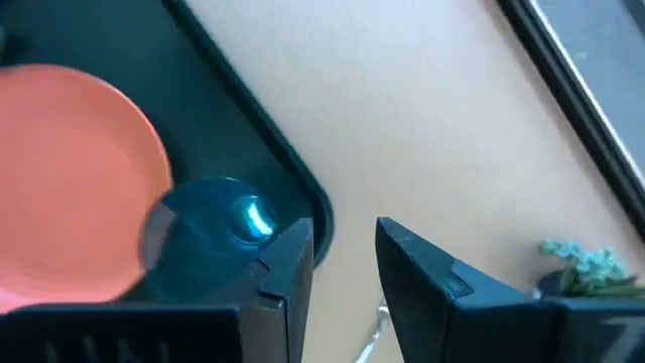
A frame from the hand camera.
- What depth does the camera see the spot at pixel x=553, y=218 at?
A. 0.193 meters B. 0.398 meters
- B
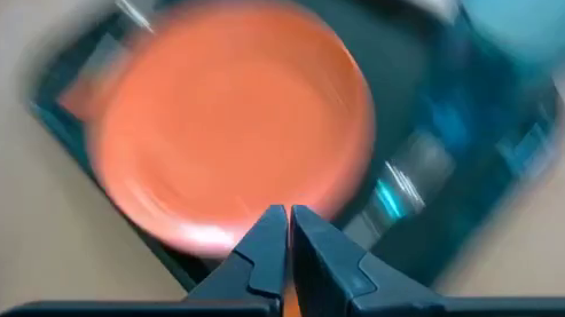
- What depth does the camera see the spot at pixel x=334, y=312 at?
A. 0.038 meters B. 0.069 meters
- B
